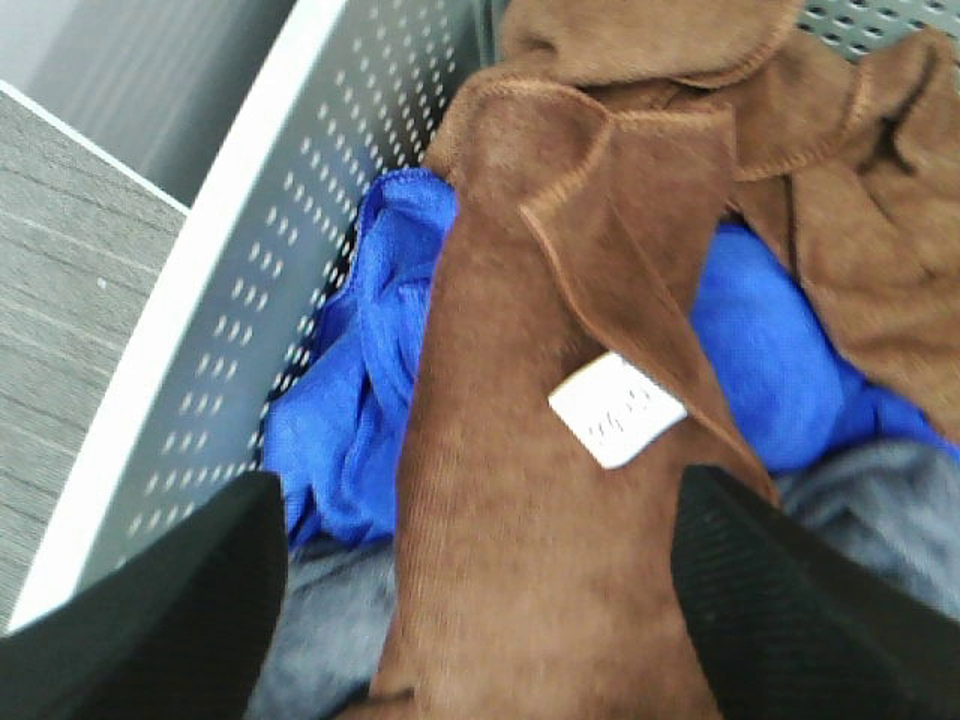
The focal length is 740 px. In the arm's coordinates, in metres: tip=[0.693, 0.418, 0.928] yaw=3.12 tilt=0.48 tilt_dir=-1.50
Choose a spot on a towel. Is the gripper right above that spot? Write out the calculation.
Towel: pixel (518, 255)
Going straight down, the gripper lands at: (483, 476)
Gap right in the image ≈ 0.010 m
Gap up in the image ≈ 0.064 m
Image right, in the arm's axes = (cos(yaw), sin(yaw)) = (cos(3.12), sin(3.12)) = (-1.000, 0.022)
Image up, in the arm's axes = (-sin(yaw), cos(yaw)) = (-0.022, -1.000)
Move = gap right · image right + gap up · image up = 0.010 · (-1.000, 0.022) + 0.064 · (-0.022, -1.000) = (-0.011, -0.064) m
Goal = tip + move = (0.693, 0.418) + (-0.011, -0.064) = (0.682, 0.354) m
Distance to move = √((-0.011)² + (-0.064)²) = 0.065 m
Lined up (within 0.02 m)? 0.065 ≥ 0.02, so no
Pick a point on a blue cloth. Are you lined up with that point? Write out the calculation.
Blue cloth: pixel (353, 407)
Going straight down, the gripper lands at: (483, 476)
Gap right in the image ≈ -0.043 m
Gap up in the image ≈ 0.019 m
Image right, in the arm's axes = (cos(yaw), sin(yaw)) = (cos(3.12), sin(3.12)) = (-1.000, 0.022)
Image up, in the arm's axes = (-sin(yaw), cos(yaw)) = (-0.022, -1.000)
Move = gap right · image right + gap up · image up = -0.043 · (-1.000, 0.022) + 0.019 · (-0.022, -1.000) = (0.043, -0.020) m
Goal = tip + move = (0.693, 0.418) + (0.043, -0.020) = (0.736, 0.398) m
Distance to move = √(0.043² + (-0.020)²) = 0.047 m
Lined up (within 0.02 m)? 0.047 ≥ 0.02, so no
